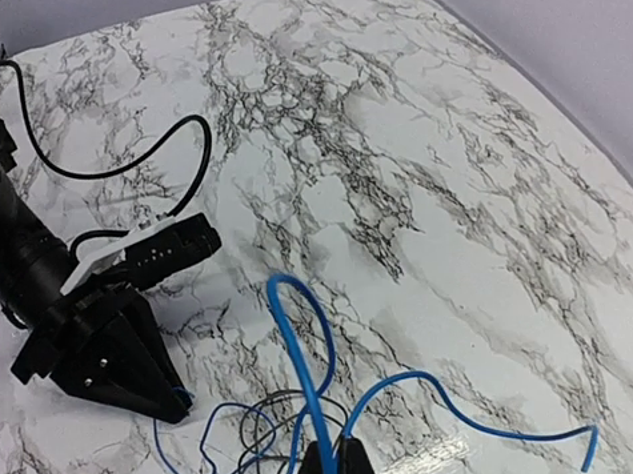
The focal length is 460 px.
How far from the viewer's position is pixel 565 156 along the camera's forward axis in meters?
0.461

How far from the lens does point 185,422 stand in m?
0.289

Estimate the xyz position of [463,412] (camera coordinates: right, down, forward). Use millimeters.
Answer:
(102, 124, 298)

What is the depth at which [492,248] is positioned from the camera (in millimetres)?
383

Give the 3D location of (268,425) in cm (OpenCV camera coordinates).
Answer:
(-3.3, 12.6, 29.0)

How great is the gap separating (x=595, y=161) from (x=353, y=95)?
292 millimetres

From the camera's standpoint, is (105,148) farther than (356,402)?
Yes

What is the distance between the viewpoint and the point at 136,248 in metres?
0.239

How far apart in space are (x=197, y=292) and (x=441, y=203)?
229 millimetres

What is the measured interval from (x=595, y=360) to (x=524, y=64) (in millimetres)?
436

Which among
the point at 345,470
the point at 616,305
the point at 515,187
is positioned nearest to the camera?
the point at 345,470

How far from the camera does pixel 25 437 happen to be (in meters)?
0.269

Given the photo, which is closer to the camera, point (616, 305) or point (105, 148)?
point (616, 305)

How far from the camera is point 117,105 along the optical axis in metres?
0.488

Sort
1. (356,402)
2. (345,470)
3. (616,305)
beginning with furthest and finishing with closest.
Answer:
(616,305), (356,402), (345,470)

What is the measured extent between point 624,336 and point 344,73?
0.417 m

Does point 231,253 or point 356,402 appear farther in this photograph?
point 231,253

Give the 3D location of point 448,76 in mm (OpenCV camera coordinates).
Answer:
(165, -202, 539)

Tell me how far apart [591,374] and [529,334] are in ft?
0.208

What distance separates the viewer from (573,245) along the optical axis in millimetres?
387

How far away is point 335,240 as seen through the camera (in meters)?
0.383

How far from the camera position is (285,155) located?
441 mm

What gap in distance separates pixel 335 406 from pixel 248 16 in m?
0.552
